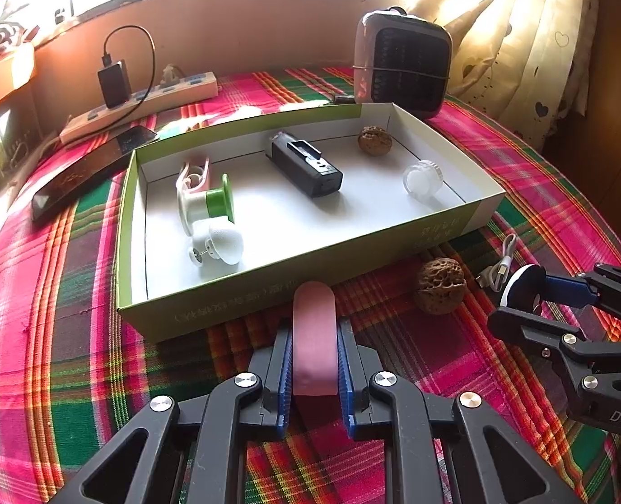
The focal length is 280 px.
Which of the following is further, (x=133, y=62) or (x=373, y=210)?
(x=133, y=62)

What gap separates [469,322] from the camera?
0.446 ft

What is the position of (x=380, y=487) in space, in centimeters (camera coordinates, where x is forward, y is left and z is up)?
(8.4, -2.9, -10.0)

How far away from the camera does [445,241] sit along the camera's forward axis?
170 mm

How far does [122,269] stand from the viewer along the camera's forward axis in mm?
108

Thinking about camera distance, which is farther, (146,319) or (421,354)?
(421,354)

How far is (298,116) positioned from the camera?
8.48 inches

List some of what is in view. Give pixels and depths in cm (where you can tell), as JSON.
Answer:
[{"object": "power strip", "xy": [146, 101], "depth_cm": 29.4}, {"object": "walnut", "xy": [374, 141], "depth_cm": 21.7}, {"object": "small grey heater", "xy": [403, 65], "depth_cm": 24.5}, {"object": "shallow green-and-white box", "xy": [240, 304], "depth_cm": 12.3}, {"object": "green-and-white spool", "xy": [211, 200], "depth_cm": 15.0}, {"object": "clear little jar", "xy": [423, 179]}]

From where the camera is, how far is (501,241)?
179 millimetres

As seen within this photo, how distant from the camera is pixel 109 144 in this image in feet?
0.777

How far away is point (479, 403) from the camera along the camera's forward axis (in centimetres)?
6.0

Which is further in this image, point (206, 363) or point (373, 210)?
point (373, 210)

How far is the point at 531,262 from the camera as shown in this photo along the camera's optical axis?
167 mm

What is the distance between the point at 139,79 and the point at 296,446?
0.581 m

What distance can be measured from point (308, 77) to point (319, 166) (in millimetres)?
327

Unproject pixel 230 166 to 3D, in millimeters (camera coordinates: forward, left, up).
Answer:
(211, 64, 69)

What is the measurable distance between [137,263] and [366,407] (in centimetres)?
13.5

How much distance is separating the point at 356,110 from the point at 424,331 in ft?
0.654
